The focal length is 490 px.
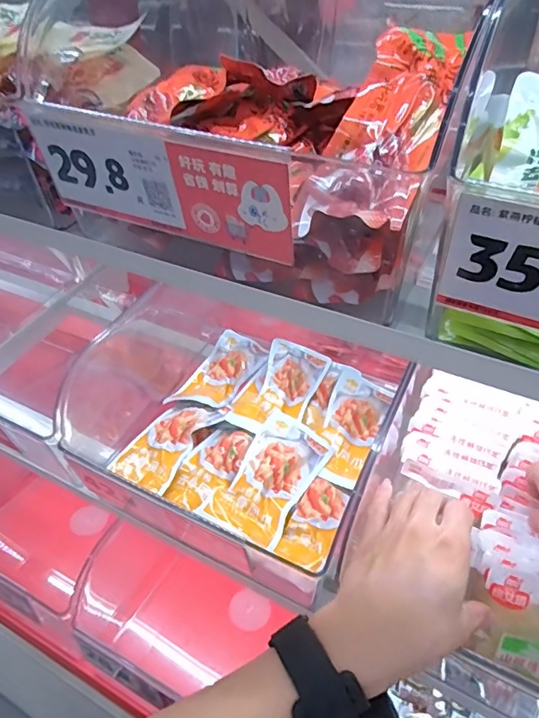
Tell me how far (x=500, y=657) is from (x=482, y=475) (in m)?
0.123

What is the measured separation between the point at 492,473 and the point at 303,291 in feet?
0.729

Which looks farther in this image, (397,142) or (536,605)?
(536,605)

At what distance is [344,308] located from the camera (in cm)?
29.1

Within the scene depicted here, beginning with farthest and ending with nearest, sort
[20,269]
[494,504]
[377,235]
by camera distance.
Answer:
[20,269]
[494,504]
[377,235]

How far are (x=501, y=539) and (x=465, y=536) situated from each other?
7.3 cm

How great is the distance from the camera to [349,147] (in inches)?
11.22

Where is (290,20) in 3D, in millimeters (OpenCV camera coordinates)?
(27, -437, 637)

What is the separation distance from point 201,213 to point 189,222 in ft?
0.046

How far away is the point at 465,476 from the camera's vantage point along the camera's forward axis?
1.273ft

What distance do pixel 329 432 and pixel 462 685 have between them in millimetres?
274

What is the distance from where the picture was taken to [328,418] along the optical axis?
52.2 cm

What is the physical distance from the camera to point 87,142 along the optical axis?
27.8 centimetres

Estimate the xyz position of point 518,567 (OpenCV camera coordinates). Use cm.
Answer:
(17.1, 14.3, 33.9)

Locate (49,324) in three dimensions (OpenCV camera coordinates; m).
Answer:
(-0.309, -0.048, 0.693)

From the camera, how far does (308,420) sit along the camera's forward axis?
20.03 inches

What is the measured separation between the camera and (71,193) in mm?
321

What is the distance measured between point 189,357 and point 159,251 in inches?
11.12

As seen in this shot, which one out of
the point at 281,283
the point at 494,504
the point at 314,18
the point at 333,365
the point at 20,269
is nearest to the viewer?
the point at 281,283

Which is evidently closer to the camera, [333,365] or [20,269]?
[333,365]

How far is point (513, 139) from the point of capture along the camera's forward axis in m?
0.259

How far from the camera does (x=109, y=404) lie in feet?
1.696

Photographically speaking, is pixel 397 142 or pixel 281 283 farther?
pixel 281 283
